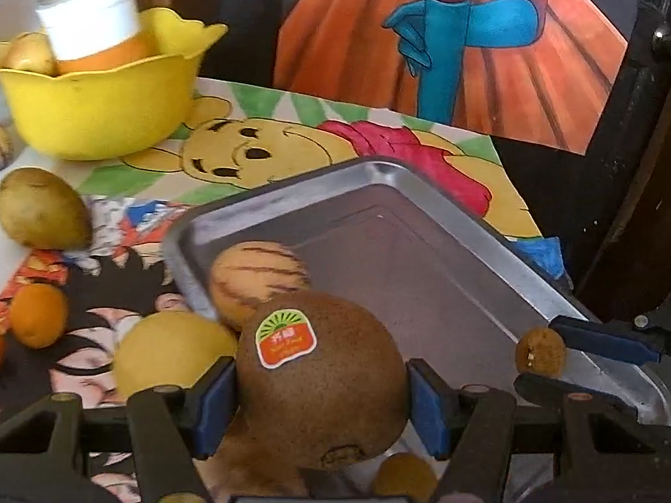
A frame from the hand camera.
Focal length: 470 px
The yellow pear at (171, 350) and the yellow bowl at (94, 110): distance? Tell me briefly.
It comes to 0.226 metres.
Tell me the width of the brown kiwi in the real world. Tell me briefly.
Maybe 0.050 metres.
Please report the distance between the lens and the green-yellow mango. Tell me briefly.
That's 0.255 metres.
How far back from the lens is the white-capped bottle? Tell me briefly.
It's about 0.298 metres away.
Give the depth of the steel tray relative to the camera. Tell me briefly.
The steel tray sits about 0.320 metres away.
